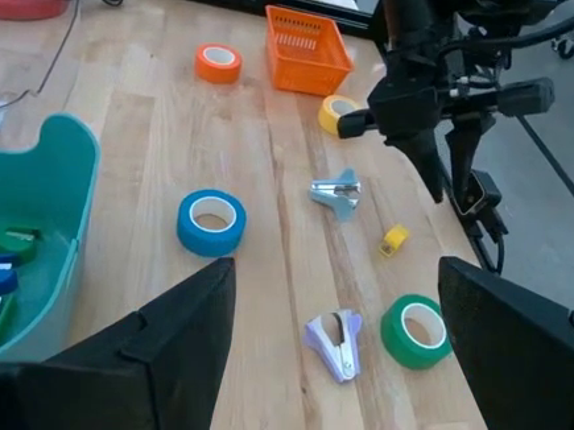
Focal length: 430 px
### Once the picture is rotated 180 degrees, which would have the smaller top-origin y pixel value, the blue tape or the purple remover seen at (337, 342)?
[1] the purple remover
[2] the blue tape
1

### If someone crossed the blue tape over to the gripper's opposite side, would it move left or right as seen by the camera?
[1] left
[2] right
2

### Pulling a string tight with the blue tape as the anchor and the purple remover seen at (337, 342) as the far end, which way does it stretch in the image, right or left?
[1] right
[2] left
1

